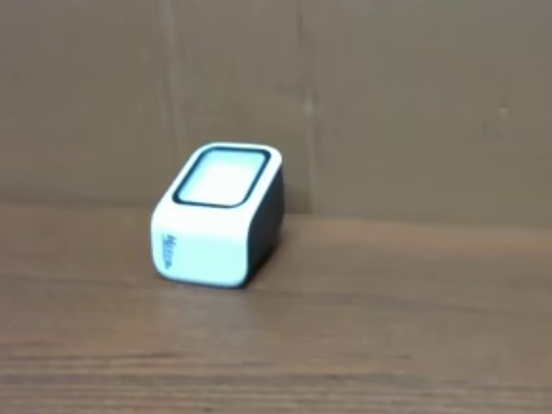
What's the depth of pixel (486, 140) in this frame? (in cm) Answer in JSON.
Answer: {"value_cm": 58.3}
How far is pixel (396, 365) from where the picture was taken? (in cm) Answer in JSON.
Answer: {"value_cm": 40.8}
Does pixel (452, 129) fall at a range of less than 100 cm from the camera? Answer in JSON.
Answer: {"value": true}
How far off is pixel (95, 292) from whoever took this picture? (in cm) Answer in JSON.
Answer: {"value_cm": 54.5}
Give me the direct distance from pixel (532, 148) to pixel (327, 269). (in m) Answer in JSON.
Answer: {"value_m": 0.233}
